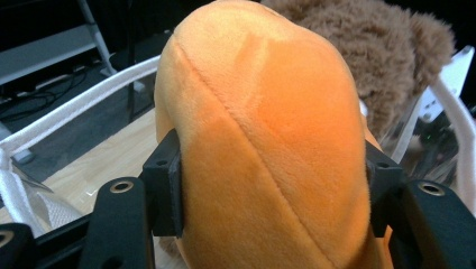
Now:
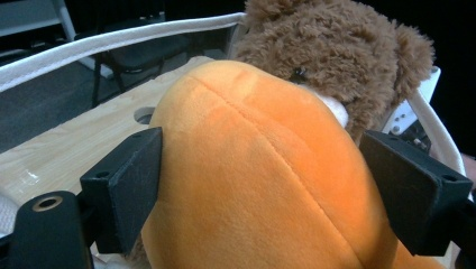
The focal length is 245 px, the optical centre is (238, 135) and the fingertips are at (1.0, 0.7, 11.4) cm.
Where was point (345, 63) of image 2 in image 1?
[358, 60]
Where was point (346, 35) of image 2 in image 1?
[356, 33]
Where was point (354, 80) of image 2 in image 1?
[369, 74]
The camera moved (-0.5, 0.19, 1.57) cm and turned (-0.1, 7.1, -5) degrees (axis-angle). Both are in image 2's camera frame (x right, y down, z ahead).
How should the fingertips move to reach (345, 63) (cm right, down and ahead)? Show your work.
In image 1: (358, 60)
Lens distortion: small
Corrected for the turn = (358, 60) rotated by (0.1, -7.1, 5) degrees = (328, 72)
Disparity in x = 328 - 345 = -17 px
Pixels from centre = 328 - 238 = 90 px
Depth = (focal length · move right - pixels from centre · move ahead) / disparity = (245 · (-0.5) - 90 · 1.57) / (-17) = (-122.5 - 141.3) / (-17) = -263.8 / (-17) = 15.5 cm
Right of the camera = (x - centre x) · depth / focal length = (345 - 238) · 15.5 / 245 = 6.8 cm
Down from the camera = (y - centre y) · depth / focal length = (63 - 135) · 15.5 / 245 = -4.6 cm
From the fingertips = (right, down, depth) - fingertips = (6.8, -4.6, 15.5) - (1.0, 0.7, 11.4) = (5.8, -5.3, 4.1) cm
Between the fingers? no
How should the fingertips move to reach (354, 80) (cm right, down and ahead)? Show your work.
In image 1: (369, 74)
Lens distortion: small
Corrected for the turn = (369, 74) rotated by (0.1, -7.1, 5) degrees = (337, 87)
Disparity in x = 337 - 354 = -17 px
Pixels from centre = 337 - 238 = 99 px
Depth = (focal length · move right - pixels from centre · move ahead) / disparity = (245 · (-0.5) - 99 · 1.57) / (-17) = (-122.5 - 155.43) / (-17) = -277.93 / (-17) = 16.3 cm
Right of the camera = (x - centre x) · depth / focal length = (354 - 238) · 16.3 / 245 = 7.7 cm
Down from the camera = (y - centre y) · depth / focal length = (80 - 135) · 16.3 / 245 = -3.7 cm
From the fingertips = (right, down, depth) - fingertips = (7.7, -3.7, 16.3) - (1.0, 0.7, 11.4) = (6.7, -4.4, 4.9) cm
Between the fingers? no
